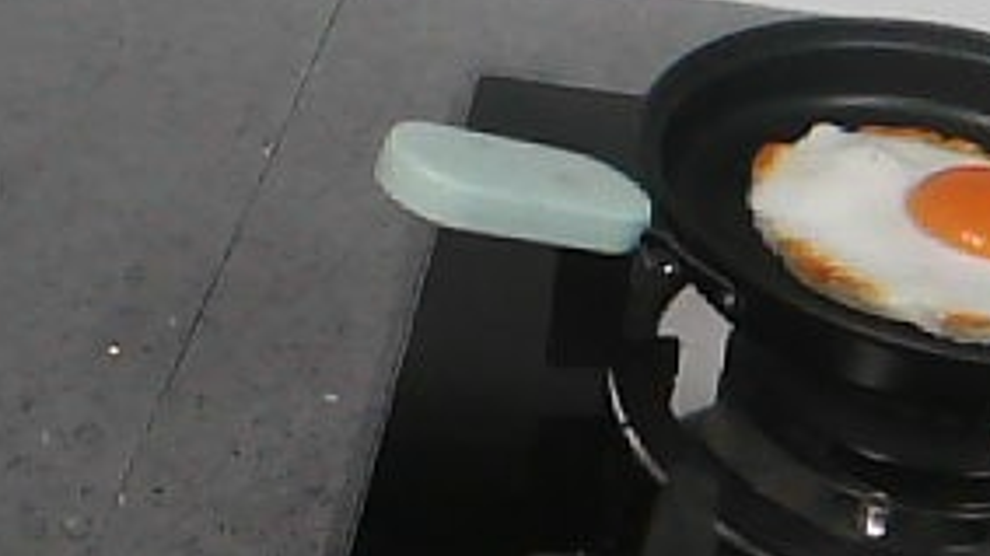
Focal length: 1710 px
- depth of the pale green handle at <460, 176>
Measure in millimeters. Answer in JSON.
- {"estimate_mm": 351}
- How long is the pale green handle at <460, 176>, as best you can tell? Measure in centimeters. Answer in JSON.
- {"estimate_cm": 6.1}
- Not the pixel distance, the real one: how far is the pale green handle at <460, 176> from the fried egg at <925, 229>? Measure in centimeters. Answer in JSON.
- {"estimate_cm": 13.8}
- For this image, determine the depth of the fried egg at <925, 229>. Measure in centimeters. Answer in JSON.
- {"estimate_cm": 43.6}
